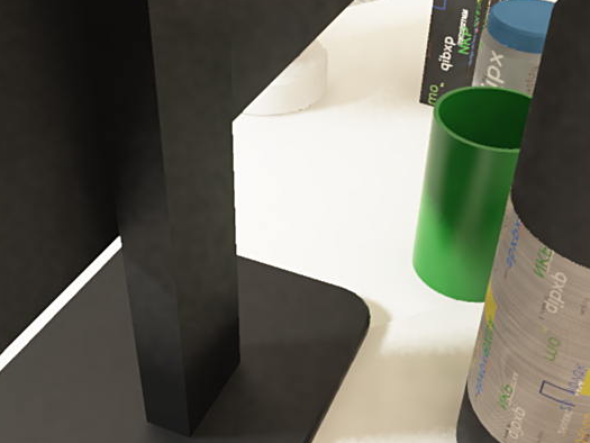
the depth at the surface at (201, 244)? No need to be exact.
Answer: 35 centimeters.
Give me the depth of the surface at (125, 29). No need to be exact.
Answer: 27 centimeters.
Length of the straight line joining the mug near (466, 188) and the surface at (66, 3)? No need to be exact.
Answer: 26 centimeters.
